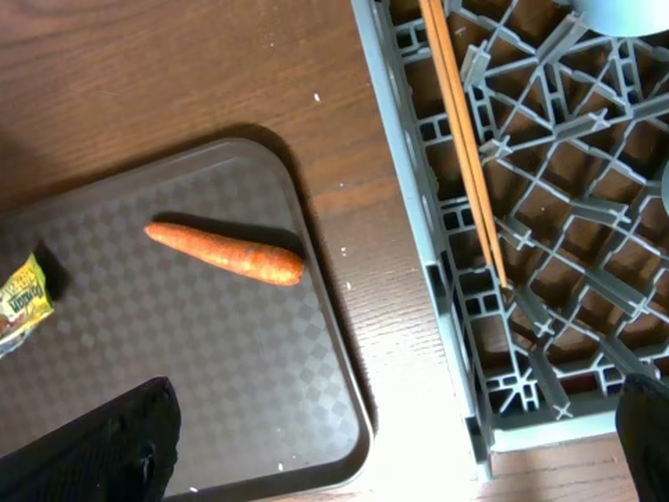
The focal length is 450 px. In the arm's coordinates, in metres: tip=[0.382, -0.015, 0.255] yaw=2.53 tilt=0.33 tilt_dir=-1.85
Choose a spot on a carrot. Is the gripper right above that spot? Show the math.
Carrot: pixel (262, 262)
Going straight down, the gripper lands at: (421, 276)
Gap right in the image ~ -0.125 m
Gap up in the image ~ -0.007 m (measured parallel to the ground, though from here the point appears above the landing spot)
Image right, in the arm's axes = (cos(yaw), sin(yaw)) = (cos(2.53), sin(2.53)) = (-0.819, 0.574)
Image up, in the arm's axes = (-sin(yaw), cos(yaw)) = (-0.574, -0.819)
Move = gap right * image right + gap up * image up = -0.125 * (-0.819, 0.574) + (-0.007) * (-0.574, -0.819) = (0.106, -0.066) m
Target = tip + move = (0.382, -0.015) + (0.106, -0.066) = (0.488, -0.081) m
Distance to move = sqrt(0.106**2 + (-0.066)**2) = 0.125 m
Lined up (within 0.02 m)? 0.125 >= 0.02, so no
